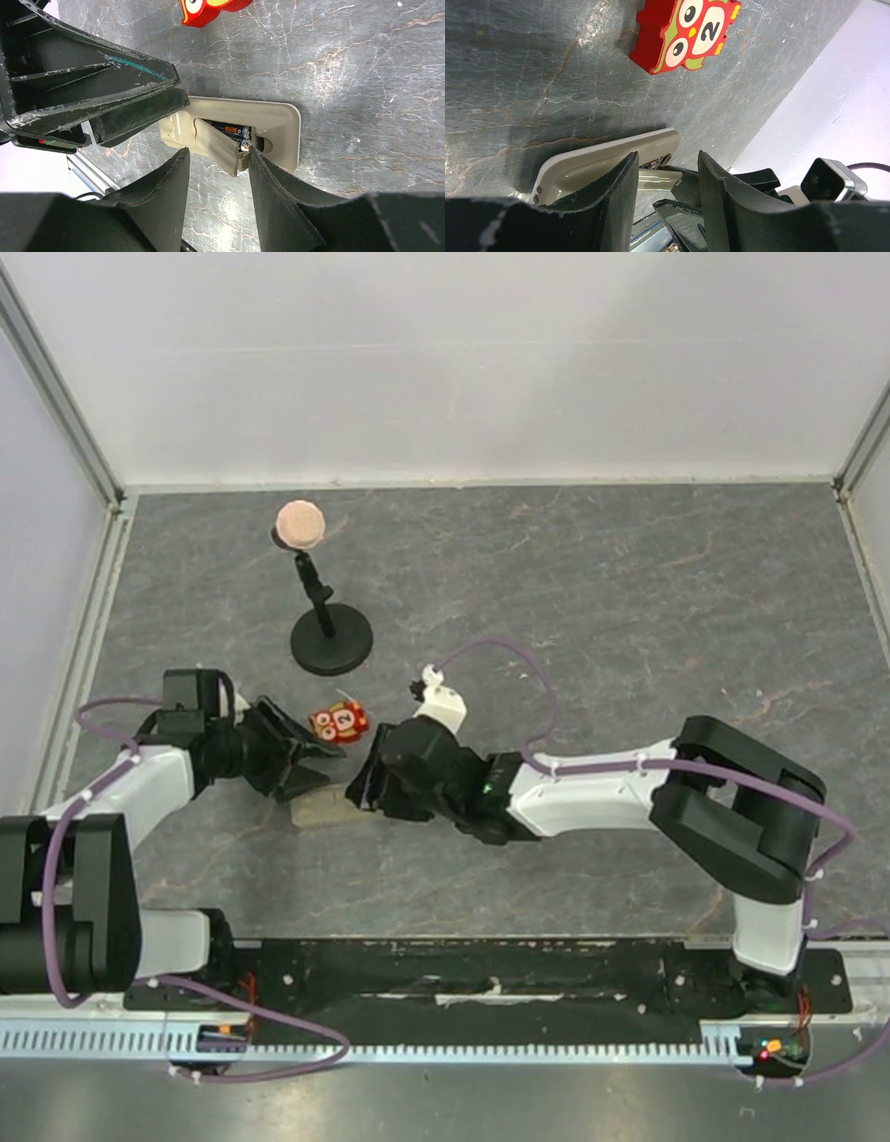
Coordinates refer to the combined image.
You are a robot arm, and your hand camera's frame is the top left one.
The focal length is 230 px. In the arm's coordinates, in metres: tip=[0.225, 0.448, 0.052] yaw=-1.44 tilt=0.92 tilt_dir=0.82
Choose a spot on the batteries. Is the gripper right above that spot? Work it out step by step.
Batteries: pixel (233, 132)
Where the gripper would land: (222, 151)
Offset right in the image ≈ -0.001 m
Offset up in the image ≈ 0.010 m
Image right, in the arm's axes = (cos(yaw), sin(yaw)) = (cos(-1.44), sin(-1.44)) = (0.130, -0.991)
Image up, in the arm's axes = (-sin(yaw), cos(yaw)) = (0.991, 0.130)
Move = offset right · image right + offset up · image up = -0.001 · (0.130, -0.991) + 0.010 · (0.991, 0.130) = (0.010, 0.002) m
Target = tip + move = (0.225, 0.448) + (0.010, 0.002) = (0.235, 0.450) m
Length of the move = √(0.010² + 0.002²) = 0.010 m
Lined up (within 0.02 m)? 0.010 < 0.02, so yes
